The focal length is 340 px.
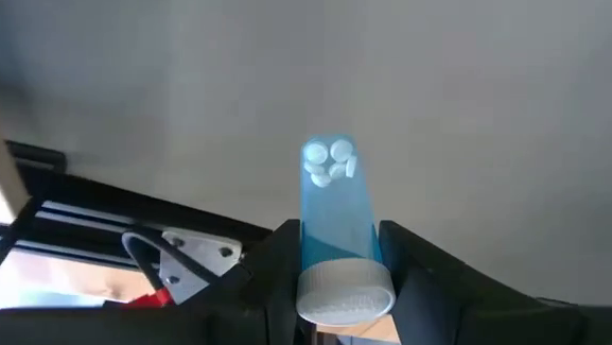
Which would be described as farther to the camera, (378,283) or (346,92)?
(346,92)

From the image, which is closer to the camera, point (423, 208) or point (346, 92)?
point (346, 92)

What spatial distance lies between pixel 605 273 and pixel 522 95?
0.227 m

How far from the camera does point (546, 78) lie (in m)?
0.159

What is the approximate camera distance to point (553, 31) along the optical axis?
0.144m

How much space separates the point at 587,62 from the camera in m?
0.153

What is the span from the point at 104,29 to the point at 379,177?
0.161m

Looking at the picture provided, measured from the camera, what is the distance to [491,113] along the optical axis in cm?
17.4

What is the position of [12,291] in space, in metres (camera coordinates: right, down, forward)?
(-0.289, 0.117, 0.336)

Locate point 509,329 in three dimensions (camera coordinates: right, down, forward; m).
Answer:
(0.027, 0.021, 0.045)

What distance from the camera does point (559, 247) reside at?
0.845 ft

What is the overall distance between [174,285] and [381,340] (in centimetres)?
26.0

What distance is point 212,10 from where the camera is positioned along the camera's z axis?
144 mm

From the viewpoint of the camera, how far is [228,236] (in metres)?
0.226

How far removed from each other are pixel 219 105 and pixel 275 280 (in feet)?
0.427

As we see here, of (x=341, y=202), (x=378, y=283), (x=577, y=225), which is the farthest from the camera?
(x=577, y=225)

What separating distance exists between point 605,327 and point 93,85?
204 millimetres

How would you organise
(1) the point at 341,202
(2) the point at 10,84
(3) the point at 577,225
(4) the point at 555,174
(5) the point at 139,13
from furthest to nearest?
(3) the point at 577,225 > (4) the point at 555,174 > (2) the point at 10,84 > (5) the point at 139,13 > (1) the point at 341,202

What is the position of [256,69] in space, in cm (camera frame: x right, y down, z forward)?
(-2.4, -4.9, 16.3)

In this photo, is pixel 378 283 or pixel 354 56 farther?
pixel 354 56

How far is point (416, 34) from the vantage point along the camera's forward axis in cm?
14.8

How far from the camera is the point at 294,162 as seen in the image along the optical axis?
0.204m

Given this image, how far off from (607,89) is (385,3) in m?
0.118
